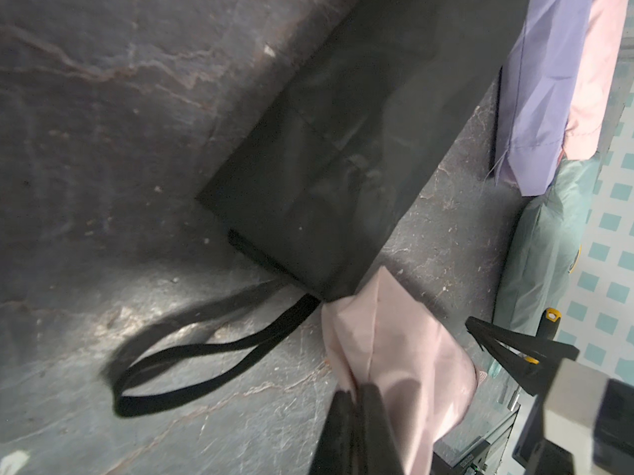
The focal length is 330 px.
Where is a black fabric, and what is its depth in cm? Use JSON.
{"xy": [418, 52], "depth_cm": 10.8}
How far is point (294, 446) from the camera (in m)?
0.177
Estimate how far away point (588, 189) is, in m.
0.369
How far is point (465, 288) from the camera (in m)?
0.294
